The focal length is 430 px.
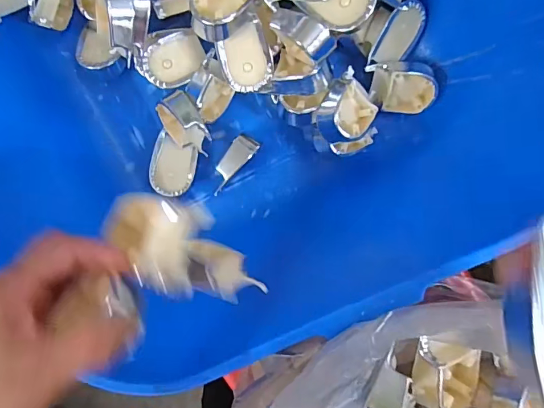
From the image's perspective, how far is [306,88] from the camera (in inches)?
16.36

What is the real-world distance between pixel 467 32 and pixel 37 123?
42.8 cm

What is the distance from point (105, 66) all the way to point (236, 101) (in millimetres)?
142

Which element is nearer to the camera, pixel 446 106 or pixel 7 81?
pixel 7 81

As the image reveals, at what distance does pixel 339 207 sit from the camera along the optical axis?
46.7 centimetres

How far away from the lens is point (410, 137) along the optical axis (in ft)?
1.51

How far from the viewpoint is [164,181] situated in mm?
459

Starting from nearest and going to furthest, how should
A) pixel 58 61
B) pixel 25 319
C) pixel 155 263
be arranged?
pixel 25 319, pixel 155 263, pixel 58 61

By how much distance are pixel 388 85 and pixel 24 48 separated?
0.38 meters

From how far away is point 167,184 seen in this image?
1.512 ft

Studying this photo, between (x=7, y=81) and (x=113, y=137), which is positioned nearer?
(x=7, y=81)

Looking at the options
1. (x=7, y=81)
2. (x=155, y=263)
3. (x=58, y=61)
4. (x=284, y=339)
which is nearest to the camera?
(x=155, y=263)

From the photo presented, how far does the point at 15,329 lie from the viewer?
0.20 metres

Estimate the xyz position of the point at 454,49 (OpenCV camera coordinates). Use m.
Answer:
(0.178, -0.154, 0.432)

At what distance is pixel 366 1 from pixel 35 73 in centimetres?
32.9

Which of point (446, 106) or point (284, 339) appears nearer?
point (284, 339)

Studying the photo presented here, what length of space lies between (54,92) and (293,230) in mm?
289

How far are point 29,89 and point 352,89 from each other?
12.64 inches

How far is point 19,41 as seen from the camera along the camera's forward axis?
0.40 metres

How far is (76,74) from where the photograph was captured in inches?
17.35

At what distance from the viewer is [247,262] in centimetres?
39.6

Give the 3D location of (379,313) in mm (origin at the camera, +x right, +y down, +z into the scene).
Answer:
(78, 80, 335)

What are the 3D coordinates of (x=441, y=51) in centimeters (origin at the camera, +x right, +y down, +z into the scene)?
(16.9, -15.5, 44.1)
